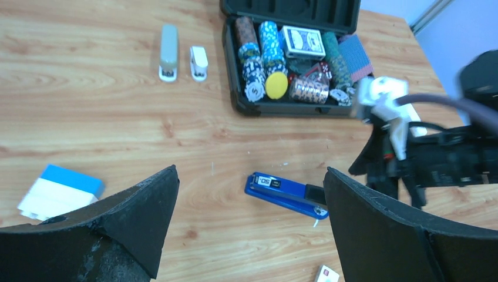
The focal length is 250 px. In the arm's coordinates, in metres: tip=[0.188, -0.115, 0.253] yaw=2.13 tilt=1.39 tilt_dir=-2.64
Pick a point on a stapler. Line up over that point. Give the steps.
Stapler: at (296, 196)
Where the gripper would land: (197, 233)
Offset right in the picture ≈ 0.135 m
Offset up in the picture ≈ 0.056 m
Picture right, in the arm's axes = (cos(yaw), sin(yaw)) = (cos(2.13), sin(2.13)) = (-0.531, 0.848)
Picture up, in the arm's axes = (-sin(yaw), cos(yaw)) = (-0.848, -0.531)
Move = offset right * picture right + offset up * picture up = 0.135 * (-0.531, 0.848) + 0.056 * (-0.848, -0.531) = (-0.119, 0.085) m
Target = tip + move = (0.188, -0.115) + (-0.119, 0.085) = (0.069, -0.030) m
Length of the move = sqrt((-0.119)^2 + 0.085^2) = 0.146 m
Lined up before the move (within 0.02 m)? 0.146 >= 0.02, so no
